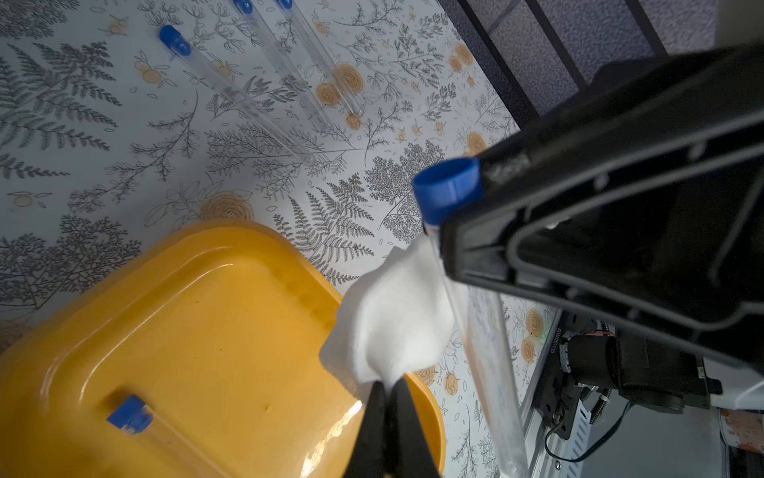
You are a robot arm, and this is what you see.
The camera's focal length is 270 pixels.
Operator: What's the move from fingertips to the test tube at <171, 37>, per gripper axis in meters? Tell me briefly.
Robot: Shift 0.188 metres to the left, 0.128 metres up and 0.221 metres forward.
Operator: End effector frame, image vertical: up or down toward the white cloth at <391, 332>? Tell me briefly.
Robot: Up, in its own frame.
Operator: Straight-line distance, gripper fingertips to the yellow tray at <203, 329> in meters? Tell me briefly.
Robot: About 0.175 metres from the yellow tray at <203, 329>.
